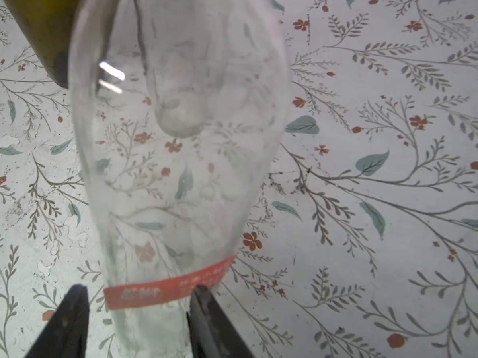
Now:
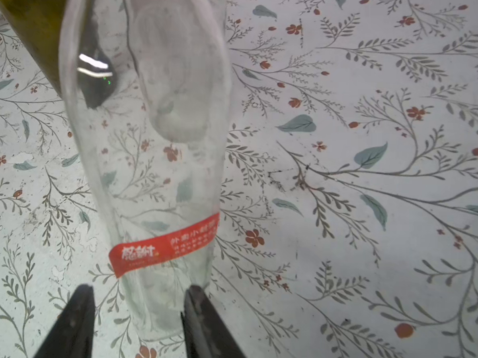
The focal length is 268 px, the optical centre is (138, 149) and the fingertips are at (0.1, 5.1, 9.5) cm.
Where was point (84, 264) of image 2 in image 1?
[72, 260]
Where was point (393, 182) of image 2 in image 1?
[392, 191]
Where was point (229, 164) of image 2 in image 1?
[229, 163]
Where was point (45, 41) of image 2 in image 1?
[37, 15]
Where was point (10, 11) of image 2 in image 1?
out of view
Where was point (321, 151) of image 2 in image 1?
[323, 154]
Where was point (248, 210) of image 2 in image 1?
[247, 212]
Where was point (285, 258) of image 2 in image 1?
[282, 263]
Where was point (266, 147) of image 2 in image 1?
[267, 147]
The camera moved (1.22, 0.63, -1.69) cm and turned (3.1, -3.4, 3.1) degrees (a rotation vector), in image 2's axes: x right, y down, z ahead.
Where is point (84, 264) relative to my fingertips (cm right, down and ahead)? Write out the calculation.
Match in image 1: (72, 260)
Lens distortion: small
With the camera's turn undone = (72, 260) rotated by (-3.1, 3.4, -3.1) degrees = (94, 279)
Parallax in y = 279 − 264 = 15 px
Pixels from centre = 279 − 149 = 130 px
Depth = (focal length × move down − pixels from centre × move ahead) / parallax = (268 × 0.63 − 130 × (-1.69)) / 15 = (168.84 − (-219.7)) / 15 = 388.54 / 15 = 25.9 cm
Right of the camera ≈ -5.2 cm
Down from the camera ≈ 10.4 cm
From the fingertips = (right, down, depth) − fingertips = (-5.2, 10.4, 25.9) − (0.1, 5.1, 9.5) = (-5.3, 5.3, 16.4) cm
Between the fingers? no
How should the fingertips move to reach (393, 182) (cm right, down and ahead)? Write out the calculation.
Match in image 1: (392, 191)
Lens distortion: small
With the camera's turn undone = (392, 191) rotated by (-3.1, 3.4, -3.1) degrees = (429, 194)
Parallax in x = 429 − 393 = 36 px
Pixels from centre = 429 − 138 = 291 px
Depth = (focal length × move right − pixels from centre × move ahead) / parallax = (268 × 1.22 − 291 × (-1.69)) / 36 = (326.96 − (-491.79)) / 36 = 818.75 / 36 = 22.7 cm
Right of the camera ≈ 21.7 cm
Down from the camera ≈ 2.7 cm
From the fingertips = (right, down, depth) − fingertips = (21.7, 2.7, 22.7) − (0.1, 5.1, 9.5) = (21.6, -2.4, 13.2) cm
Between the fingers? no
